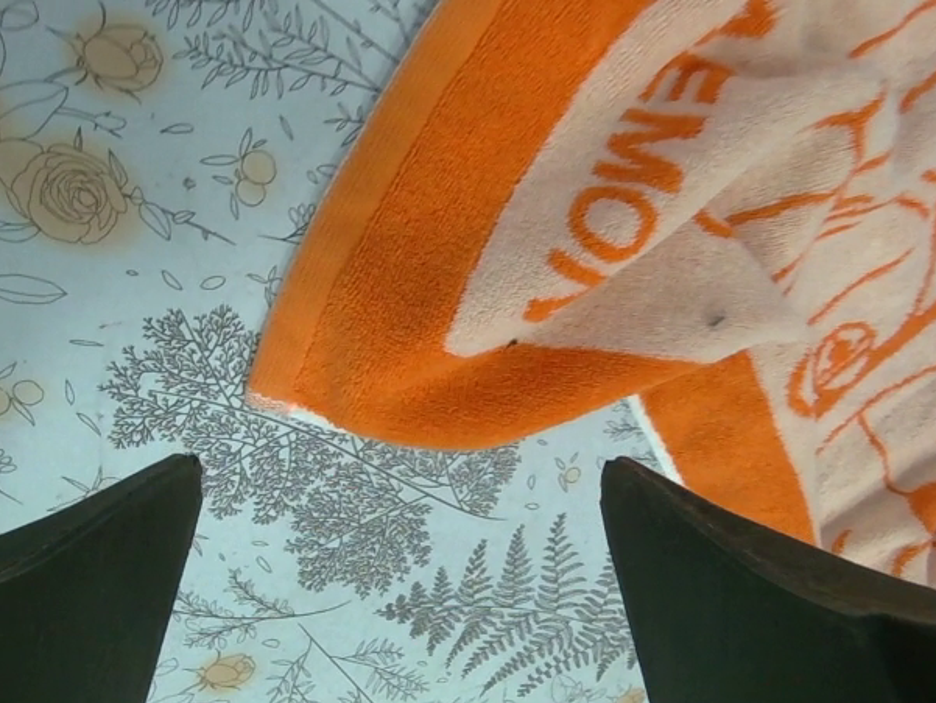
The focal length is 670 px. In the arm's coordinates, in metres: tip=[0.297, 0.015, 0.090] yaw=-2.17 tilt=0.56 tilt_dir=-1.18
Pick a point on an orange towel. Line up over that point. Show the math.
Orange towel: at (698, 203)
Going straight down, the gripper lands at: (324, 351)
Offset right in the picture: about 0.115 m
Offset up in the picture: about 0.046 m
Picture right, in the arm's axes = (cos(yaw), sin(yaw)) = (cos(-2.17), sin(-2.17)) = (-0.564, -0.826)
Picture up, in the arm's axes = (-sin(yaw), cos(yaw)) = (0.826, -0.564)
Move = offset right * picture right + offset up * picture up = 0.115 * (-0.564, -0.826) + 0.046 * (0.826, -0.564) = (-0.027, -0.121) m
New position = tip + move = (0.297, 0.015) + (-0.027, -0.121) = (0.270, -0.106) m
Distance to move = sqrt((-0.027)^2 + (-0.121)^2) = 0.124 m
Lined up already (within 0.02 m)? 0.124 >= 0.02, so no
